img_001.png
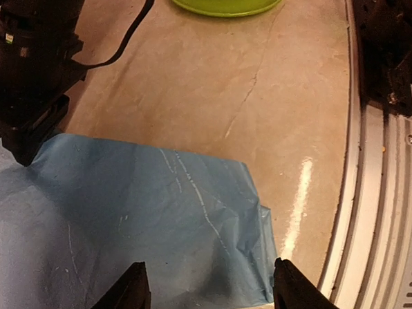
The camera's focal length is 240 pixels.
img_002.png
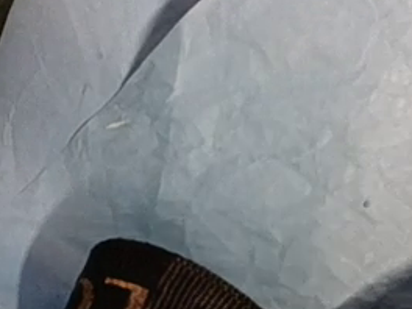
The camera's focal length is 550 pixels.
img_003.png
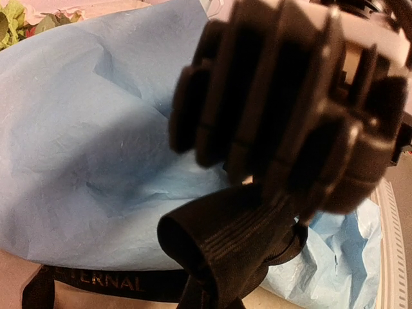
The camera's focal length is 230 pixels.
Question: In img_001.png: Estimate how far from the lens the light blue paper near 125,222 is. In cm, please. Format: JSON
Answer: {"answer_cm": 18.9}

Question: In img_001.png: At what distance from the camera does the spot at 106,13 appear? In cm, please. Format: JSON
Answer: {"answer_cm": 26.1}

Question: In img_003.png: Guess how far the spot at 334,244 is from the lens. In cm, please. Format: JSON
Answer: {"answer_cm": 14.5}

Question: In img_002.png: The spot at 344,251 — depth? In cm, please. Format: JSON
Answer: {"answer_cm": 11.1}

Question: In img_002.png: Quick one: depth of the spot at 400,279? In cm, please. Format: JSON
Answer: {"answer_cm": 11.2}

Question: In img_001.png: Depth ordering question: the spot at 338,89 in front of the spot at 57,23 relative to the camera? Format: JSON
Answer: {"answer": false}

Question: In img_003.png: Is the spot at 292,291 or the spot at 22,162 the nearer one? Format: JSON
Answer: {"answer": "spot at 22,162"}

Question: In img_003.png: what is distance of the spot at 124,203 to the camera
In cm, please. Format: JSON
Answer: {"answer_cm": 11.6}

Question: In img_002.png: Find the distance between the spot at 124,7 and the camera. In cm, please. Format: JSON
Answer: {"answer_cm": 11.6}

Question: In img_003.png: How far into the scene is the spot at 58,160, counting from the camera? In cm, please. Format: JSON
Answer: {"answer_cm": 10.7}

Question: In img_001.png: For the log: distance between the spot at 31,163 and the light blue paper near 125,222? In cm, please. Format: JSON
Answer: {"answer_cm": 11.6}

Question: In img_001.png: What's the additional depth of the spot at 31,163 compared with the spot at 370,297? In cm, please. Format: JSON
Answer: {"answer_cm": 4.3}

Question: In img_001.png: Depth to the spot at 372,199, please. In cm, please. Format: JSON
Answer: {"answer_cm": 18.1}

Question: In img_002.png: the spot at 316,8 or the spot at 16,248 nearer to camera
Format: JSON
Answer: {"answer": "spot at 16,248"}

